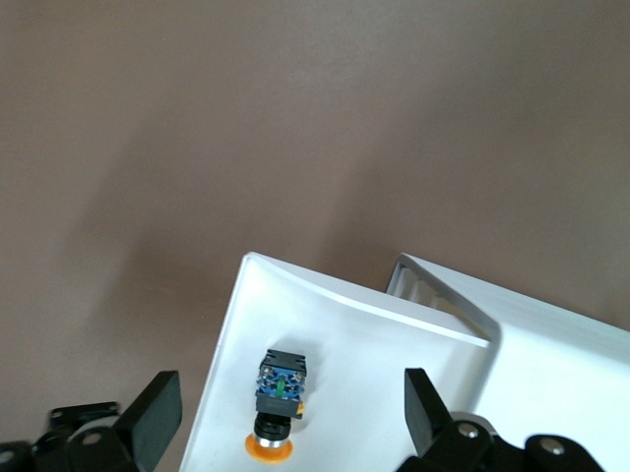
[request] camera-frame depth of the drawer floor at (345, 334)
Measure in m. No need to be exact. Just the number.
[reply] 0.27
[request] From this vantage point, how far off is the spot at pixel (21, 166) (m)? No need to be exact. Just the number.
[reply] 0.48
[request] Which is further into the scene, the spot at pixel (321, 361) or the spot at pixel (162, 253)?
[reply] spot at pixel (162, 253)
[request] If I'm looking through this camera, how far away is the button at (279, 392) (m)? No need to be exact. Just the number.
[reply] 0.25
